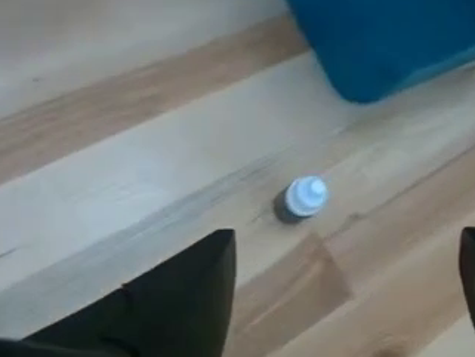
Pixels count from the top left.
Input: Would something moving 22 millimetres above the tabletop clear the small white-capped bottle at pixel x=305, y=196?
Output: Nope
